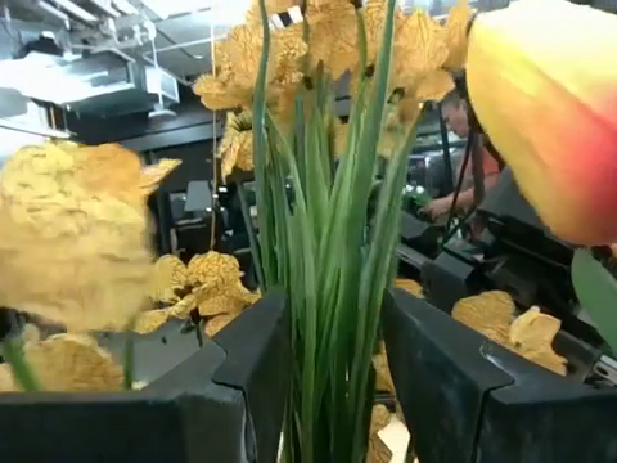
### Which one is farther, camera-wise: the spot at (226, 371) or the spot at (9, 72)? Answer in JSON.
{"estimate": "spot at (9, 72)"}

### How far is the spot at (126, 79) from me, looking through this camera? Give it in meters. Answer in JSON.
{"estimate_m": 4.038}

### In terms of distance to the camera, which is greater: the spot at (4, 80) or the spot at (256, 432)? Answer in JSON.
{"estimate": "spot at (4, 80)"}

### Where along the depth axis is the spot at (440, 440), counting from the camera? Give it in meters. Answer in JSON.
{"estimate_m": 0.073}

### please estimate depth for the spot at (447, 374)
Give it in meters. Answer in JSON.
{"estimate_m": 0.069}

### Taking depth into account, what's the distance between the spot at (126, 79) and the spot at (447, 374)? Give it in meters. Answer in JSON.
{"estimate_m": 4.621}

